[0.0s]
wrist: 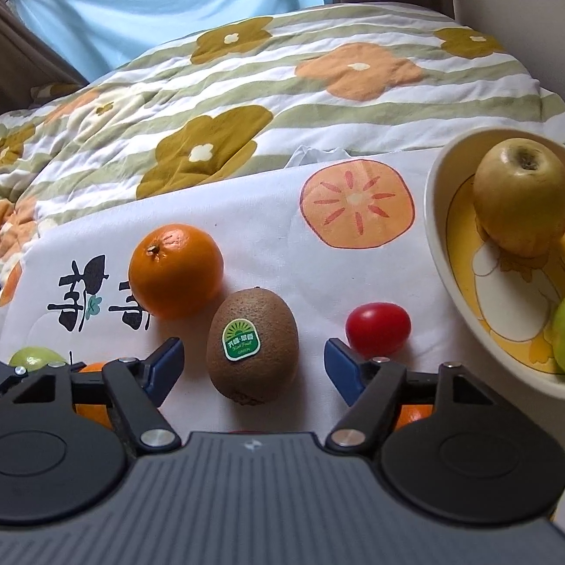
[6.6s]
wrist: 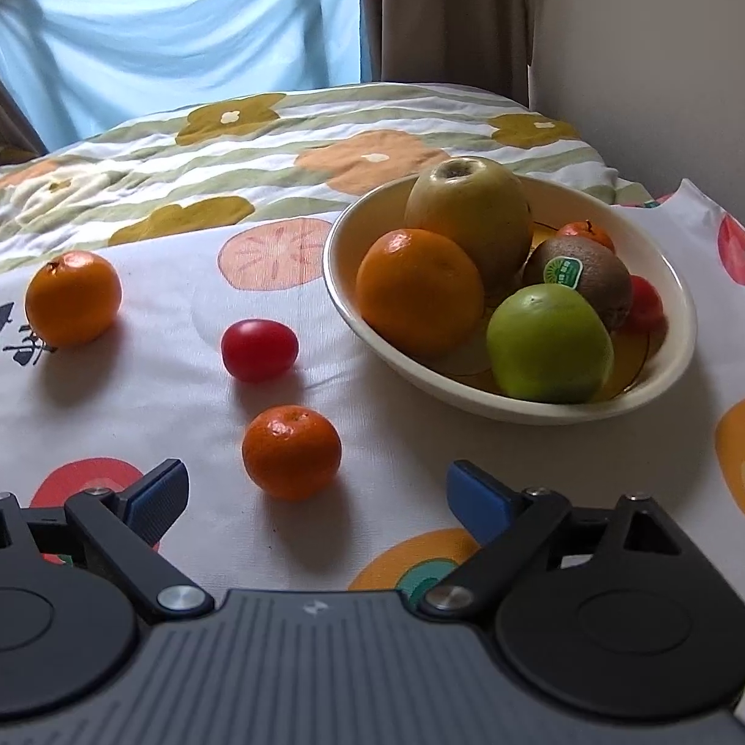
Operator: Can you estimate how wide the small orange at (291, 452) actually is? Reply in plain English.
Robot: Approximately 1.4 inches.
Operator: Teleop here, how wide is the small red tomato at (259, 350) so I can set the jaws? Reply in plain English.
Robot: 1.4 inches or so.
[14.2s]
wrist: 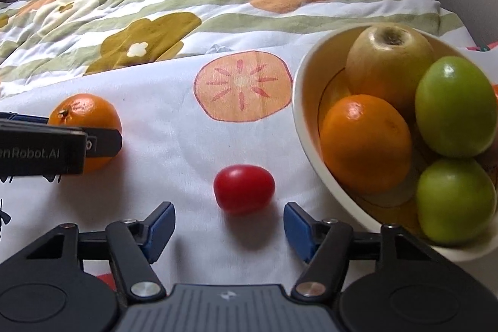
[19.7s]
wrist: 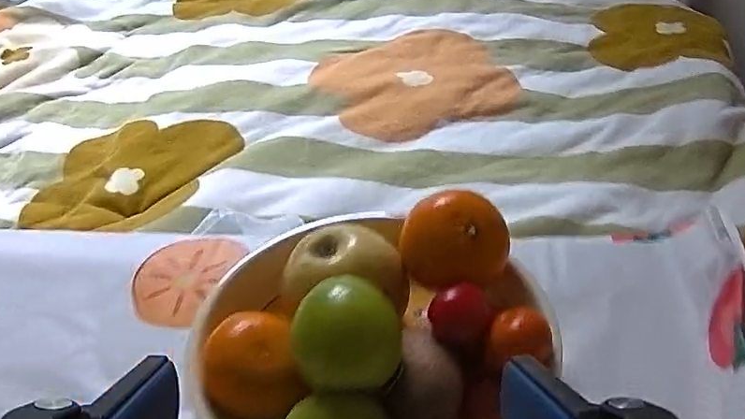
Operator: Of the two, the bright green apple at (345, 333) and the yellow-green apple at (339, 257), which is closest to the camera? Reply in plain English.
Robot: Looks like the bright green apple.
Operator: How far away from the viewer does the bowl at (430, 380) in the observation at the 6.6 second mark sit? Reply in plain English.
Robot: It's 6.4 inches away.
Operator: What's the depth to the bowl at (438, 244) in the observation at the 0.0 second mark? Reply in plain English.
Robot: About 6.0 inches.
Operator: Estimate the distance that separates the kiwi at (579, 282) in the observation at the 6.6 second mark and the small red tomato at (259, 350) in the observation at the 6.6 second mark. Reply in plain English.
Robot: Straight line: 5.9 inches.
